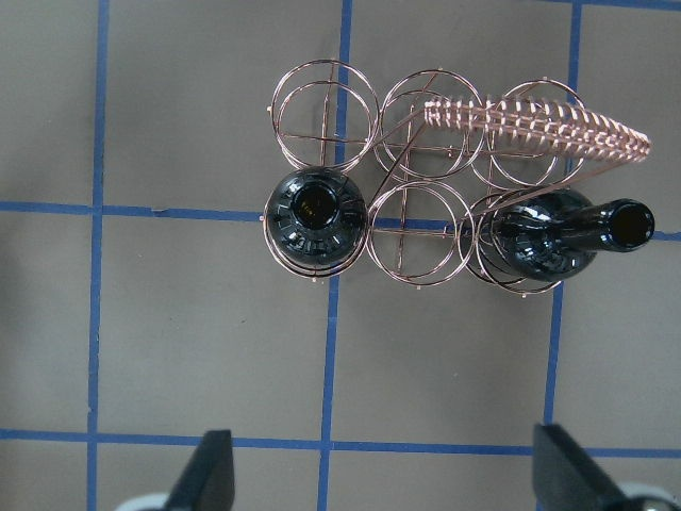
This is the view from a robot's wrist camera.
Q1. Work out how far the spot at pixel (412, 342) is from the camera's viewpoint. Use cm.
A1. It's roughly 52.3cm from the lens.

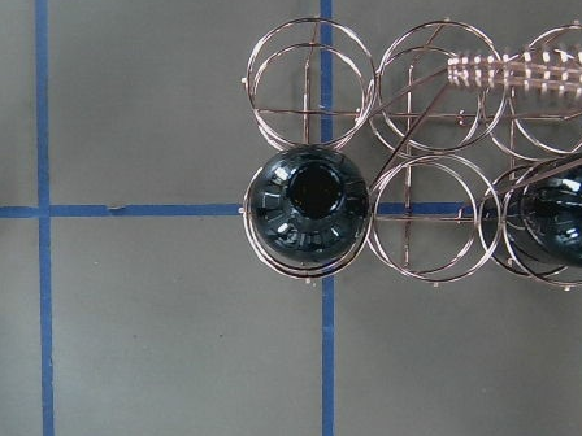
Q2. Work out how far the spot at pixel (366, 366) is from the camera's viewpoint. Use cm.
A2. It's roughly 51.8cm from the lens.

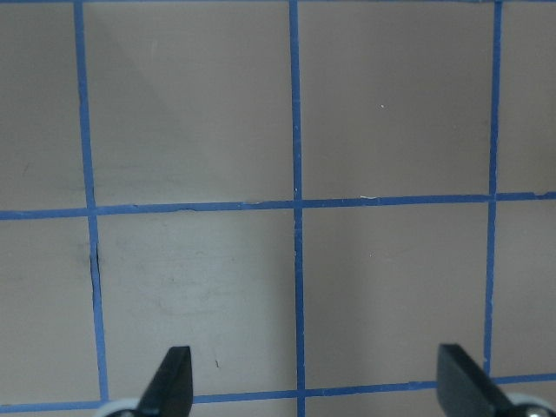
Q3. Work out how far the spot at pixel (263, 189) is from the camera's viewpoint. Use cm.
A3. It's roughly 47.8cm from the lens.

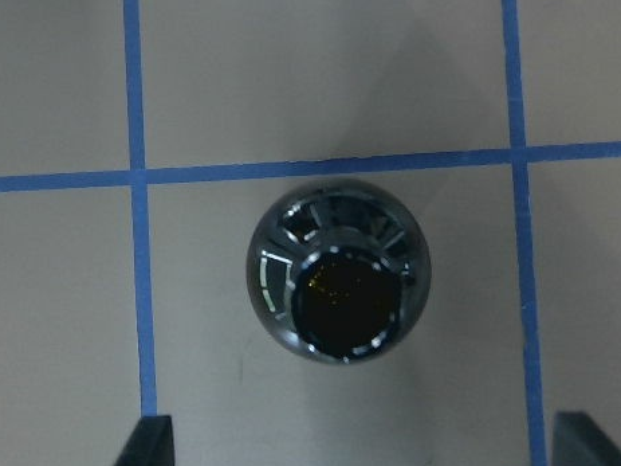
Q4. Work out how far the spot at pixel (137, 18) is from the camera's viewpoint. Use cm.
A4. It's roughly 39.0cm from the lens.

